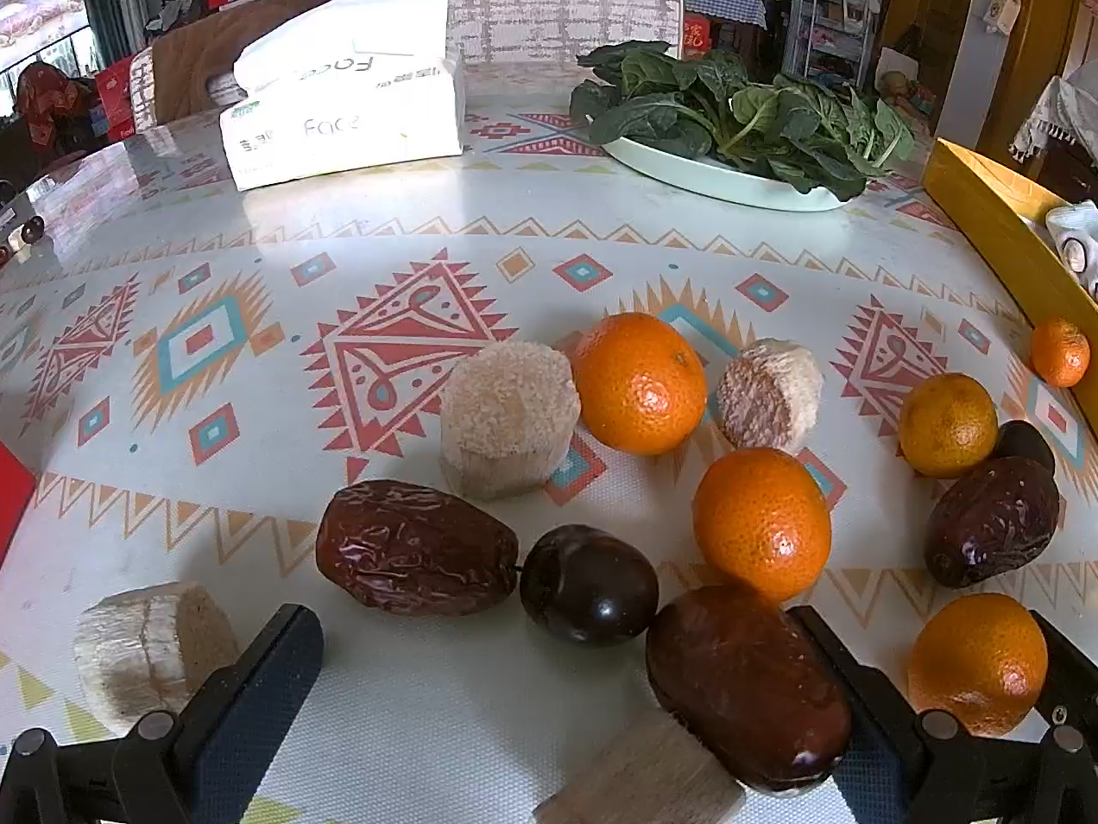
As the crow flies, the dark plum at pixel column 588, row 582 to the orange at pixel column 760, row 522 is 36 millimeters.
Edge to edge, the dark plum at pixel column 588, row 582 spans 27 millimeters.
Out of the dark plum at pixel column 588, row 582 and the pale chunk at pixel column 637, row 814, the one further from the camera is the dark plum.
The direct distance between the smooth brown date at pixel column 744, row 686 and the wrinkled date at pixel column 413, row 548 works out to 66 millimeters.
Comparing how far the smooth brown date at pixel column 744, row 686 and the orange at pixel column 760, row 522 are from the camera, the farther is the orange.
The wrinkled date at pixel column 413, row 548 is at a depth of 100 millimeters.
